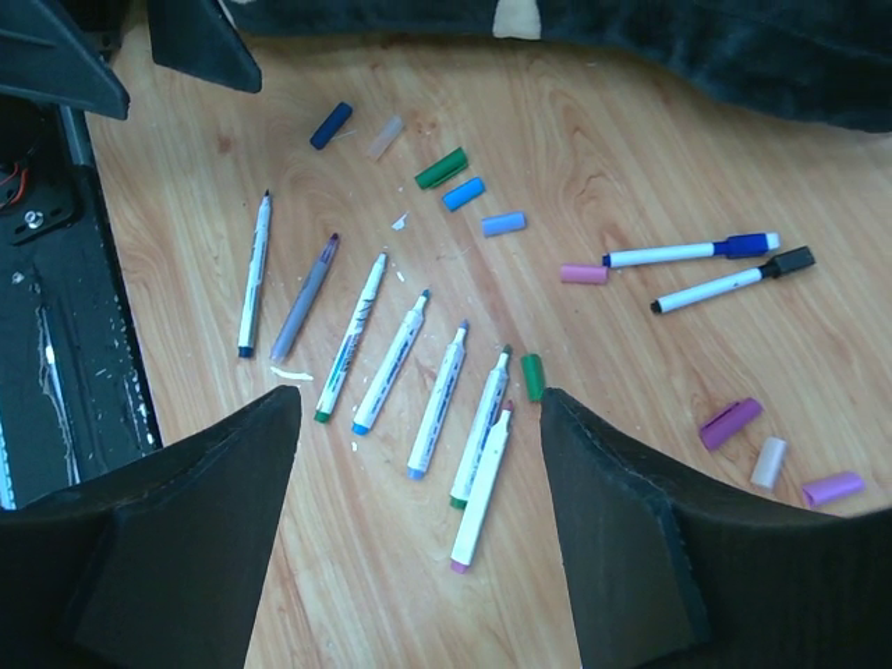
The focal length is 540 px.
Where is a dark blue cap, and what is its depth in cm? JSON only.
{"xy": [331, 124], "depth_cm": 42.9}
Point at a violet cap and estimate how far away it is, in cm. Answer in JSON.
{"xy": [835, 488], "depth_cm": 31.4}
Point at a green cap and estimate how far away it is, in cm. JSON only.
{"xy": [442, 167], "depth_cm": 40.3}
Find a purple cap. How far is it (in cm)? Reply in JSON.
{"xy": [732, 423], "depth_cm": 33.0}
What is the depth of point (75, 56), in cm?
22.4
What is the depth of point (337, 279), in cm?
40.7
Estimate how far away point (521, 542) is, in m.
0.344
